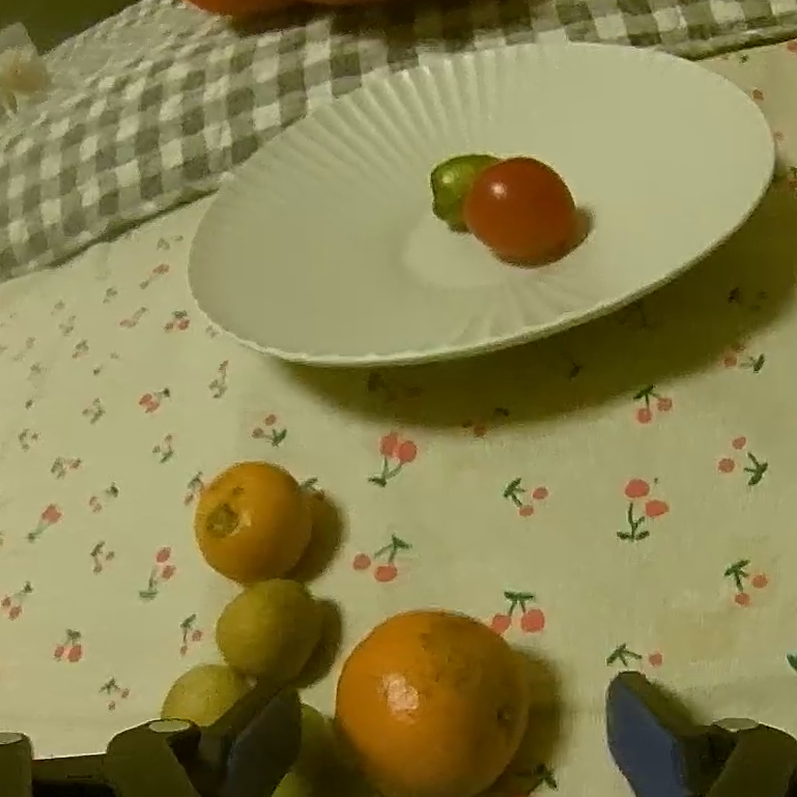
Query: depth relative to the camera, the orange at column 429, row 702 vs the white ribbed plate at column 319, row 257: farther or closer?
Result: closer
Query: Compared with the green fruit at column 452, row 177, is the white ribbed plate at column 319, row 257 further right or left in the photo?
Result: left
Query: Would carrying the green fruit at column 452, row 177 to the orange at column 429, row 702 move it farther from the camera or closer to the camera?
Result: closer
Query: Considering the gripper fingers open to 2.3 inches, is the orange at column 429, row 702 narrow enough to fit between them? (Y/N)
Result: Y
